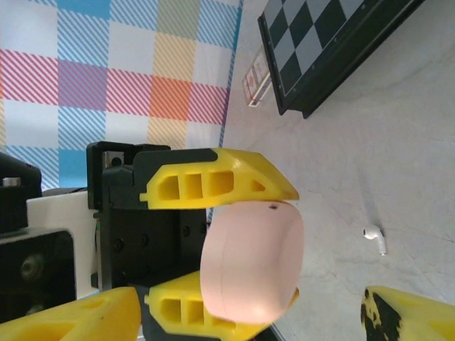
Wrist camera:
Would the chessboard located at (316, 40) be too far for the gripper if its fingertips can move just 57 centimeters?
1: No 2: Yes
1: No
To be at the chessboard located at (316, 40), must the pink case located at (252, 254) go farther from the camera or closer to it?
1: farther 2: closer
1: farther
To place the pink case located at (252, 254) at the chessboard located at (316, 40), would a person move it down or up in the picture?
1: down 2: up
2: up
